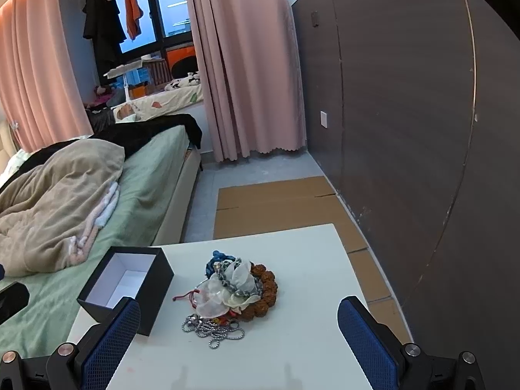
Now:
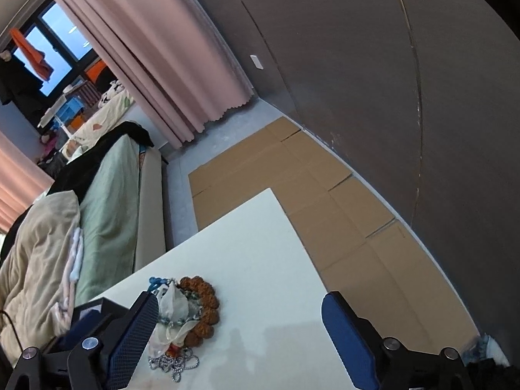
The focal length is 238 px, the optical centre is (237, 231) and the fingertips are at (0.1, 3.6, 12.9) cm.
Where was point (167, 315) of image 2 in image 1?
[236, 284]
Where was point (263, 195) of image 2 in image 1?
[326, 227]
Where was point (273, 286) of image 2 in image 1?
[327, 293]
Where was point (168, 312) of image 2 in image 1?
[238, 281]
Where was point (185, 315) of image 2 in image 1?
[250, 289]
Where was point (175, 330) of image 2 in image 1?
[240, 298]
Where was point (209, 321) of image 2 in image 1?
[269, 301]
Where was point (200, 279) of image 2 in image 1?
[264, 268]
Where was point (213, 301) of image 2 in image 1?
[275, 287]
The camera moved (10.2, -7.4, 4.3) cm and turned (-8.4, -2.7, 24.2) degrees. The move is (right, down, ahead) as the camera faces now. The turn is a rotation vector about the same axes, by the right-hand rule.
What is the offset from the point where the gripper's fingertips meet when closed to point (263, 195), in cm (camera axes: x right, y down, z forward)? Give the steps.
In image 1: (326, 227)
Lens distortion: too large to triangulate
Depth: about 30.7 cm
Right of the camera = (x - centre x) * depth / focal length = (263 - 237) * 30.7 / 238 = 3.4 cm
Down from the camera = (y - centre y) * depth / focal length = (195 - 231) * 30.7 / 238 = -4.6 cm
Offset = (right, down, depth) - fingertips = (3.4, -4.6, 30.7) - (0.1, 3.6, 12.9) = (3.3, -8.2, 17.8) cm
Is that point where the fingertips would close? no
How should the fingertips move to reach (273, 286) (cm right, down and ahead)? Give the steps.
In image 1: (327, 293)
Lens distortion: too large to triangulate
Depth: about 23.1 cm
Right of the camera: about 3.6 cm
Down from the camera: about 5.6 cm
Offset = (right, down, depth) - fingertips = (3.6, 5.6, 23.1) - (0.1, 3.6, 12.9) = (3.5, 2.0, 10.2) cm
Is that point where the fingertips would close? no
